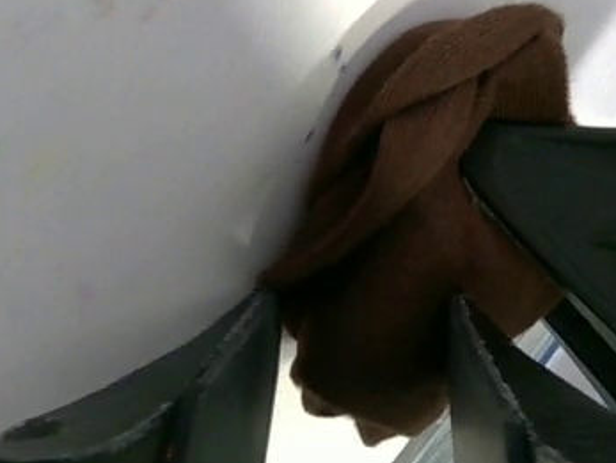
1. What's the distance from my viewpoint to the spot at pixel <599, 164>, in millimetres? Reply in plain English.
The camera is separated from the spot at pixel <599, 164> by 138 mm.
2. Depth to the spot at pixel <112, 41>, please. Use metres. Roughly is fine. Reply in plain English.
Measured from the camera, the spot at pixel <112, 41> is 0.10 m away.
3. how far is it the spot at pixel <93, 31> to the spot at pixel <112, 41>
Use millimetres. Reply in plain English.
The estimated distance from the spot at pixel <112, 41> to the spot at pixel <93, 31> is 3 mm.
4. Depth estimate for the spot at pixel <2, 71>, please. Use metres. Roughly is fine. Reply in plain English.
The spot at pixel <2, 71> appears at a camera distance of 0.09 m.
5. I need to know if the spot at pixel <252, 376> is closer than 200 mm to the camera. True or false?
True
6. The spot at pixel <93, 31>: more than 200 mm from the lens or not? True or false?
False
